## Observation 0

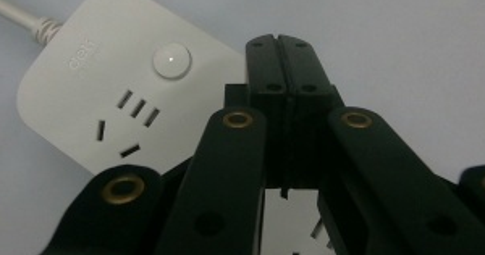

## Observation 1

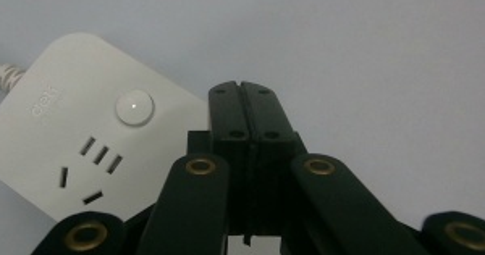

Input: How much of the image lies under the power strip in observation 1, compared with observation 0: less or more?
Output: less
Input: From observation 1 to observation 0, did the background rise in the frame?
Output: yes
